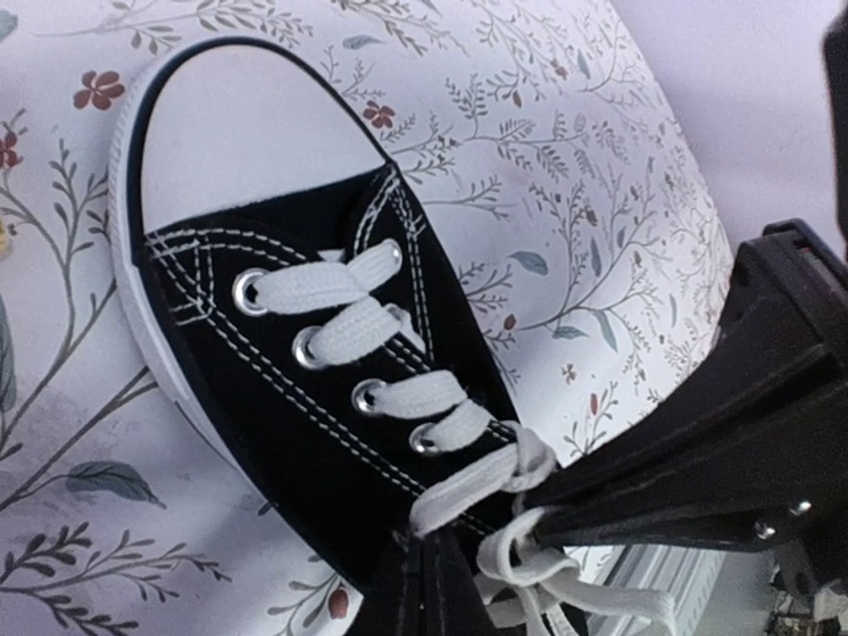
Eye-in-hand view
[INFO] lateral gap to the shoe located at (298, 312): 0.024 metres to the left.
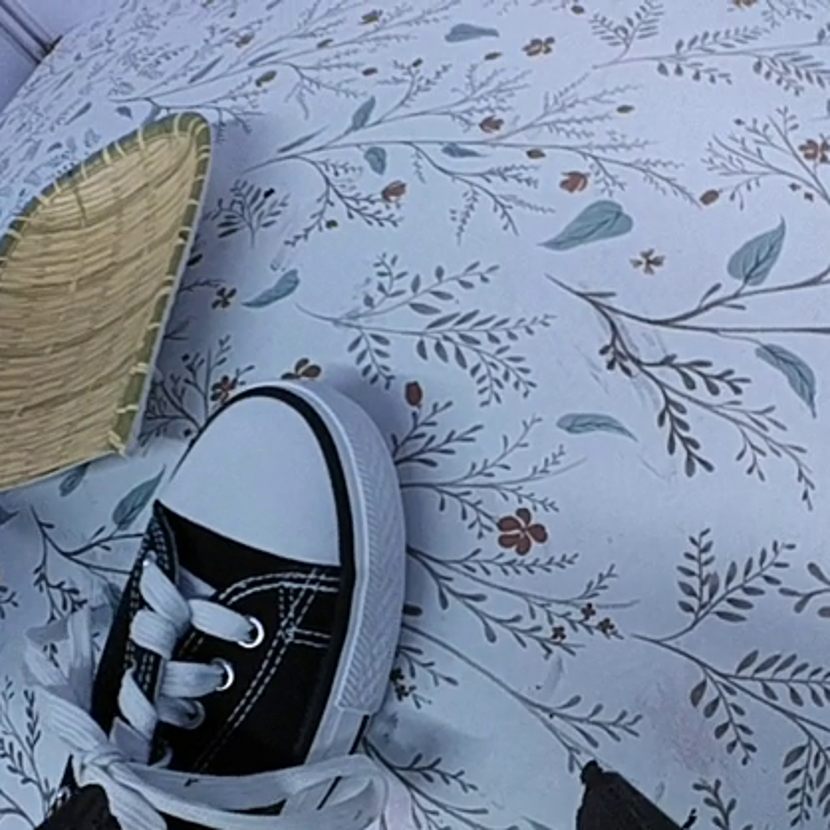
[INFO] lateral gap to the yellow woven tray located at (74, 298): 0.144 metres to the left.
